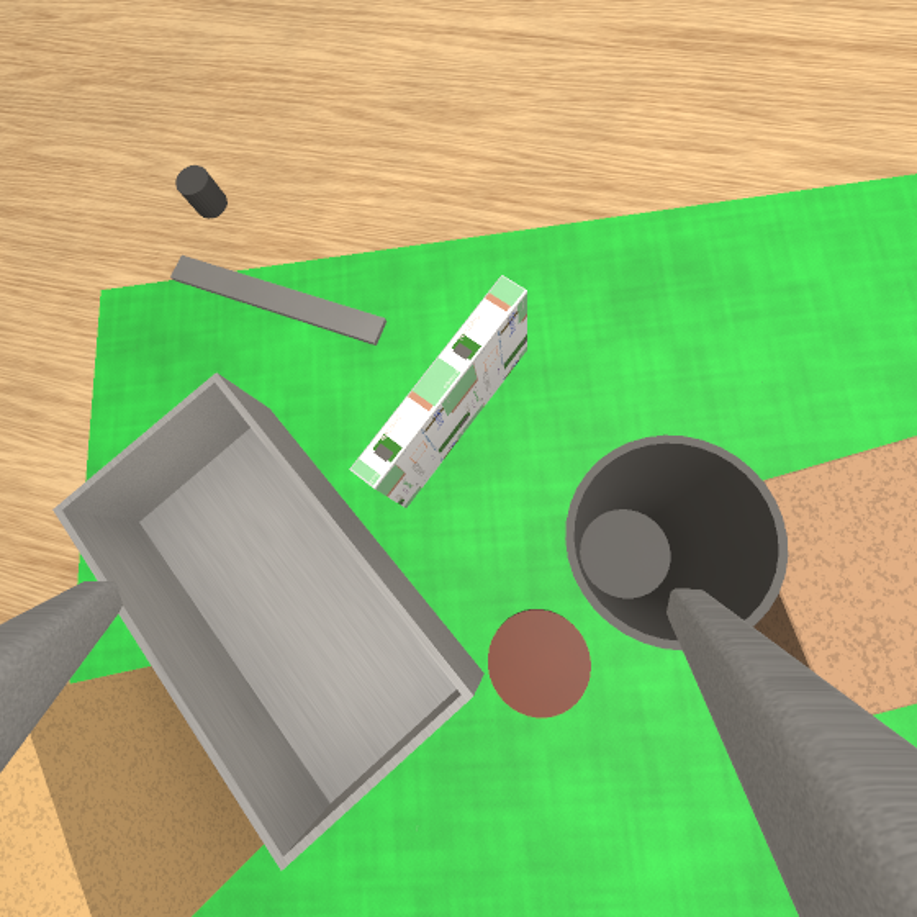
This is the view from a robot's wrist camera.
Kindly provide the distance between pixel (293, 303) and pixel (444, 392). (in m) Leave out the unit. 0.148
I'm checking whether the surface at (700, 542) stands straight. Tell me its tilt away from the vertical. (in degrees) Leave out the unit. 6
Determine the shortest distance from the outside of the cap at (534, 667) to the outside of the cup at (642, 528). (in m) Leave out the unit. 0.018
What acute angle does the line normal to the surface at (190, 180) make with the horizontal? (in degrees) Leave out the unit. 90
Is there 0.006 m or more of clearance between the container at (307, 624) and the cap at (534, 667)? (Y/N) N
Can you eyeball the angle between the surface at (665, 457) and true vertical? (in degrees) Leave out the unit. 6
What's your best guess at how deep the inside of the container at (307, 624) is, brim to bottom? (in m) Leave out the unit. 0.055
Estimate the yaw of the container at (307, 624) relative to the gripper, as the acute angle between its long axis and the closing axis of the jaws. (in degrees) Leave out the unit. 48
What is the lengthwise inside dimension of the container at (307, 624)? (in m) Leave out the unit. 0.187
